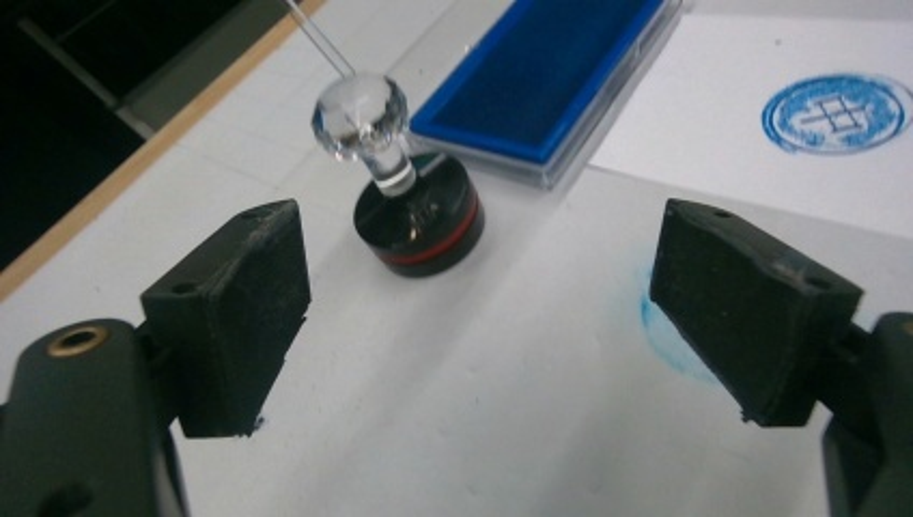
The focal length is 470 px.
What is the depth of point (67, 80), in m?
1.237
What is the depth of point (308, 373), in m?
0.194
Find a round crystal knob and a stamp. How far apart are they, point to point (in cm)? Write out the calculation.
Round crystal knob: pixel (360, 119), depth ≈ 15.7 cm
Stamp: pixel (840, 113), depth ≈ 17.5 cm
Difference across the image ≈ 17.8 cm
Depth difference = 17.5 − 15.7 = 1.8 cm
Total distance = √(difference across the image² + depth difference²) = √(17.8² + 1.8²) = 17.9 cm
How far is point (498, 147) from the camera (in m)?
0.206
